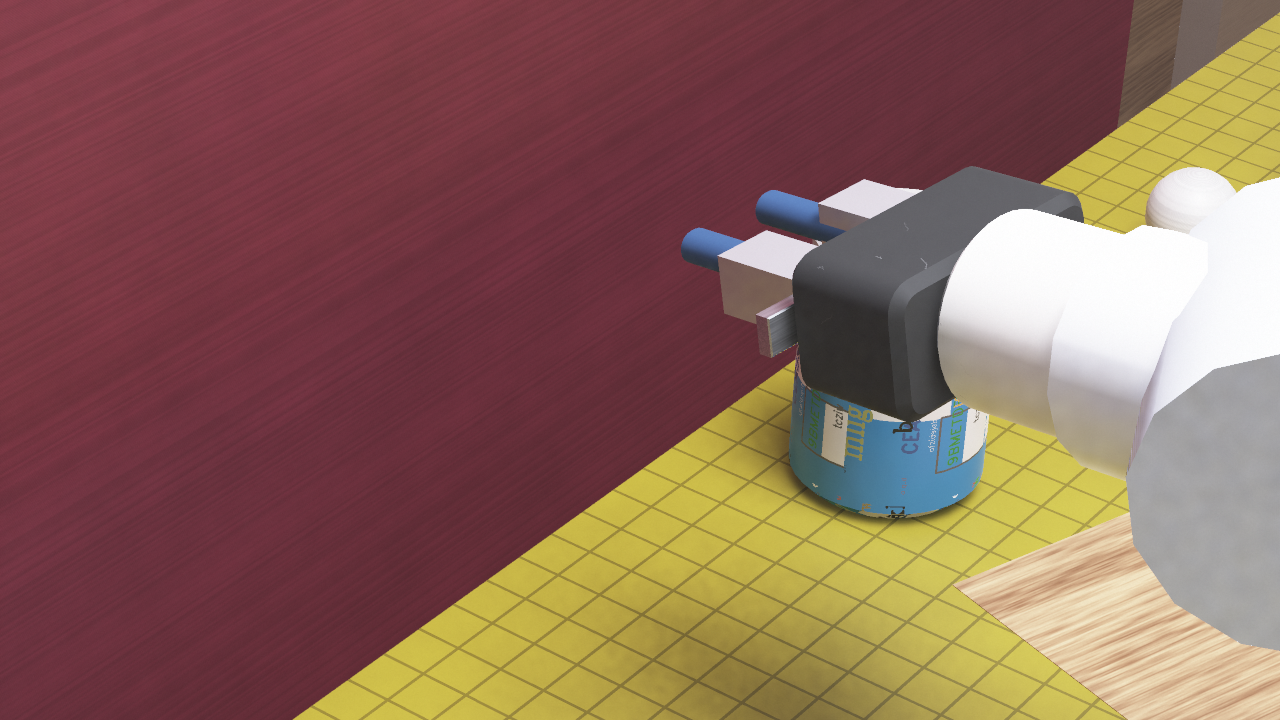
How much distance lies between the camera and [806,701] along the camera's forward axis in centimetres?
113.6

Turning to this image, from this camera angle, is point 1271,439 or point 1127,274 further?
point 1127,274

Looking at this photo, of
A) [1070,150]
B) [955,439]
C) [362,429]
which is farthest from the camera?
[1070,150]

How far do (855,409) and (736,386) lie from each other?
0.386 metres

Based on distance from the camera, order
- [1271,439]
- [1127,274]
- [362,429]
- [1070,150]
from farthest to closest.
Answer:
[1070,150] > [362,429] > [1127,274] > [1271,439]

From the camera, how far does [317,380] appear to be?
129.4cm

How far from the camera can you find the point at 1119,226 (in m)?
1.446

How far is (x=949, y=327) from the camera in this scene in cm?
97.1

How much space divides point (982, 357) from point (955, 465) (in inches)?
10.48

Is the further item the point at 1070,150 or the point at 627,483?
the point at 1070,150

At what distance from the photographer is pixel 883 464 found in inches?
47.91

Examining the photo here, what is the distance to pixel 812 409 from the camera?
4.018 feet

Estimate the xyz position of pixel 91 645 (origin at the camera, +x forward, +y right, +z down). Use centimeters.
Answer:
(123.1, -21.5, 11.2)

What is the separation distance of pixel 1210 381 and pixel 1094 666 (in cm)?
32.0

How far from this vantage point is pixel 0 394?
1.136 m

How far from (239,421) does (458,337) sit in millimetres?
140

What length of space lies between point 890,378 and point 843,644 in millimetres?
214

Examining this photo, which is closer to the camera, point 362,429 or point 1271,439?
point 1271,439

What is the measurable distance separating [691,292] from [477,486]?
0.166 meters

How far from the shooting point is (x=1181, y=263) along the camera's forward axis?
3.035ft

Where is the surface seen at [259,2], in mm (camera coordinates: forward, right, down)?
(1179, -143, -134)

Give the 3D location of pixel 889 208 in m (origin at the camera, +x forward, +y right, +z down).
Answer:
(1.018, 0.081, -0.049)

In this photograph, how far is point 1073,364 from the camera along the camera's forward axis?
3.056ft
